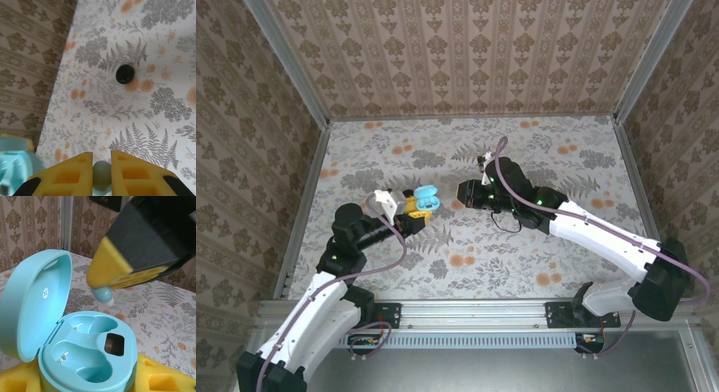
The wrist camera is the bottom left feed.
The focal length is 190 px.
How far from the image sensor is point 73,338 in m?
0.085

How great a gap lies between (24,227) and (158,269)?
707 mm

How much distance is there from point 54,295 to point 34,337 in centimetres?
2.9

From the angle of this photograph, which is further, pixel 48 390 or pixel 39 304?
pixel 39 304

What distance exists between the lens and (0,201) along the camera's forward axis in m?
0.604

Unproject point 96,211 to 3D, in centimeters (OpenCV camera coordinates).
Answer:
(-0.8, -35.3, 82.9)

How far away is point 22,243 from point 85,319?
735 mm

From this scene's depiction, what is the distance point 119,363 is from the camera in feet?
0.240

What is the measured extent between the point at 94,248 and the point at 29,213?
0.324m

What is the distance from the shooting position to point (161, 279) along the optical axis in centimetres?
81.3

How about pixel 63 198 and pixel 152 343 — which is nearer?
pixel 152 343

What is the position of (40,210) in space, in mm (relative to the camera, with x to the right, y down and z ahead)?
(-238, -341, 767)

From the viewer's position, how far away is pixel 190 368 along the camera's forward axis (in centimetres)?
41.3

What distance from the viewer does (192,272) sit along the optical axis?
0.745 m

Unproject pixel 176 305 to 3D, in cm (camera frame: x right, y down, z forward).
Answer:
(24.5, 3.6, 61.9)

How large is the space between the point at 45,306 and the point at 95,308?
45.2 cm

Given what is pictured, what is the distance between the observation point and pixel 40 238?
32.49 inches

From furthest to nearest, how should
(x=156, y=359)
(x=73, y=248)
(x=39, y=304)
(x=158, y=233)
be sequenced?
(x=73, y=248) > (x=156, y=359) > (x=158, y=233) > (x=39, y=304)

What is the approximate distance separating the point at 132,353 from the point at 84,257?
0.814 metres

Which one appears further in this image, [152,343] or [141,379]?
[152,343]

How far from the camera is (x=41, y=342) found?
8.1 cm

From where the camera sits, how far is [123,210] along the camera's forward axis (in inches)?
5.88

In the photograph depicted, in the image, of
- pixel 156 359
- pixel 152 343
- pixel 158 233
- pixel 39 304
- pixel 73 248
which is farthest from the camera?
pixel 73 248
